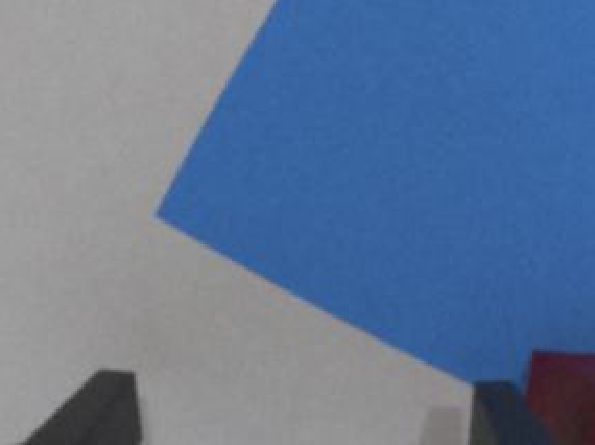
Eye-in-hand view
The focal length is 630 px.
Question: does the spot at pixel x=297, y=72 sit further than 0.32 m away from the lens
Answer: No.

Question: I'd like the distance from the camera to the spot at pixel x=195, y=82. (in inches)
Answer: 6.2 in.

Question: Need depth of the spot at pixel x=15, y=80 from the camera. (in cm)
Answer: 16.1 cm.

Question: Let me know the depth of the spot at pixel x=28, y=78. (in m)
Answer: 0.161 m.

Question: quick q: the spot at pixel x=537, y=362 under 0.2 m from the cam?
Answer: Yes.

